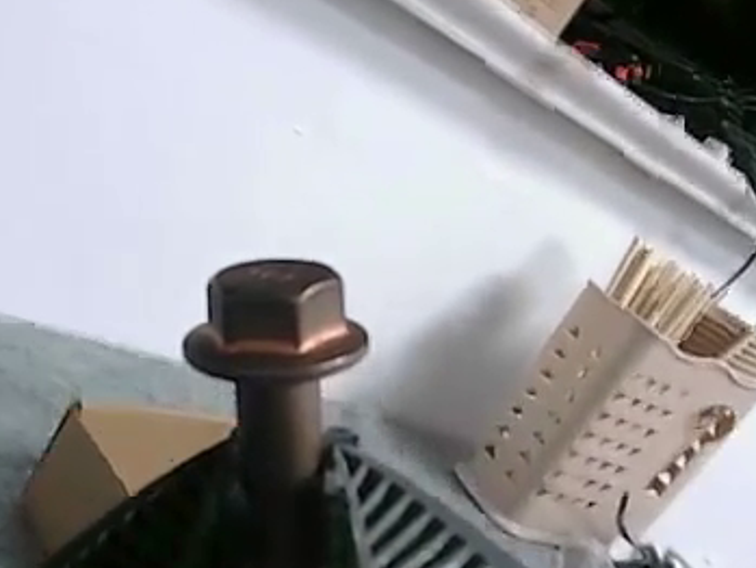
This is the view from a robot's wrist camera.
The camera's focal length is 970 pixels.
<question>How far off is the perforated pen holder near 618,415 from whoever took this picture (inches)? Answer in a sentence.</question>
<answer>The perforated pen holder near 618,415 sits 23.8 in from the camera.</answer>
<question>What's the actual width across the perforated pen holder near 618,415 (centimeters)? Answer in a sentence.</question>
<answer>The width of the perforated pen holder near 618,415 is 13.6 cm.</answer>
